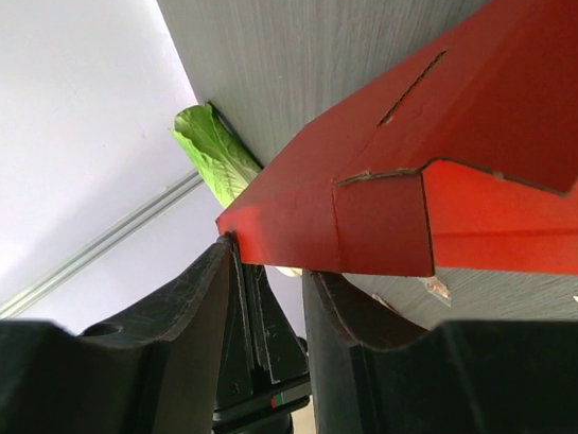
**Tell me how far into the scene the surface at 209,169 sits, measured from the camera. No need to be exact. Use a full sentence.**
The picture puts the surface at 209,169 at a depth of 23 inches.

**Can you tell if the surface at 296,289 is more than 60 inches away from the camera?**
No.

**Range to the surface at 144,203? No need to be exact. Use a full sentence.**
The range from the camera to the surface at 144,203 is 36 inches.

**How far into the scene is the surface at 284,238, counting from the camera? No need to be exact. Use a full sentence.**
From where the picture was taken, the surface at 284,238 is about 5 inches away.

